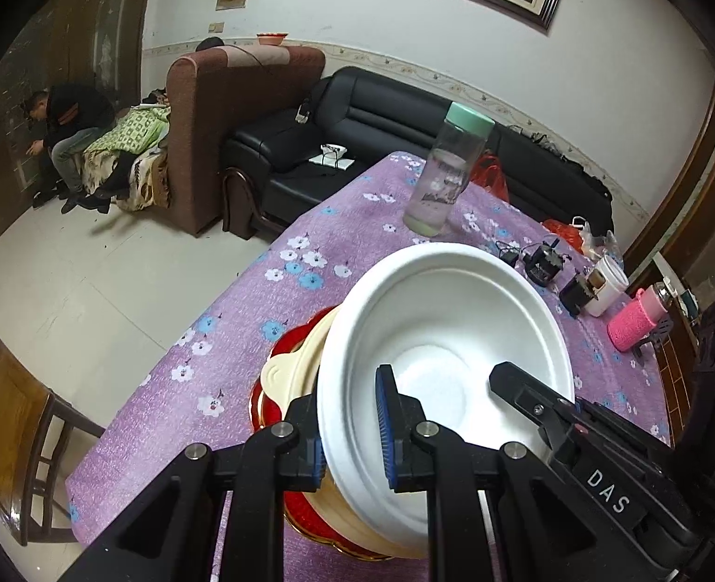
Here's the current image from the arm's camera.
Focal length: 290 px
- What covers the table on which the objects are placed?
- The table is covered with a purple cloth patterned with white and blue flowers.
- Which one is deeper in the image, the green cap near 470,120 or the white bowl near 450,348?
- The farther one is the green cap.
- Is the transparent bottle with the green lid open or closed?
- Closed
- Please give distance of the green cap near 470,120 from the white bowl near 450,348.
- Around 29.9 cm.
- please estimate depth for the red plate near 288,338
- Depth: 21.2 cm.
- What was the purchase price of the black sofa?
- The photo cannot show this.
